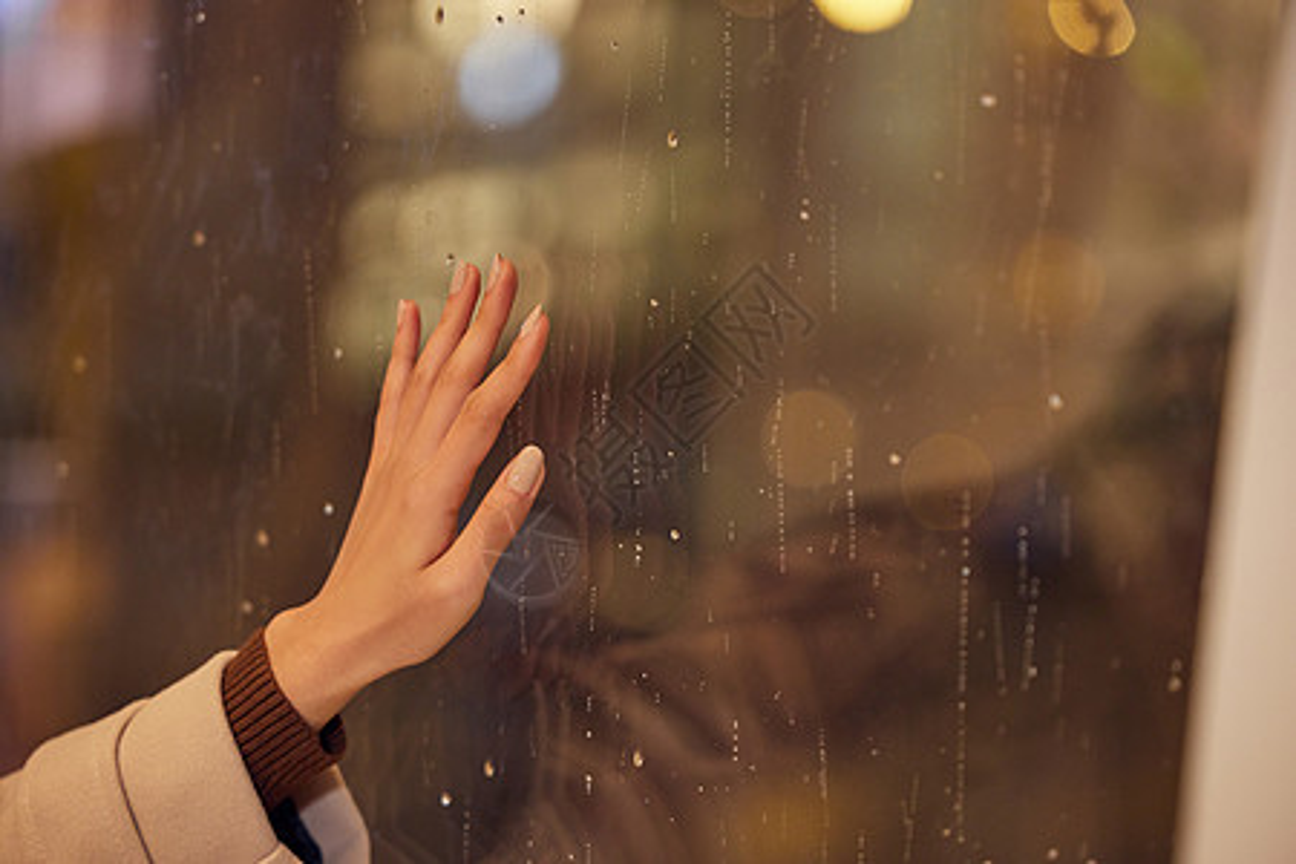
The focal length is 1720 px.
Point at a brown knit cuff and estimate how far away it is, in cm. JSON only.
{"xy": [275, 727], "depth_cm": 69.2}
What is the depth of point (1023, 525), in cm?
56.4
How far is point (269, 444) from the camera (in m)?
0.783
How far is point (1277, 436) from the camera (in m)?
0.531
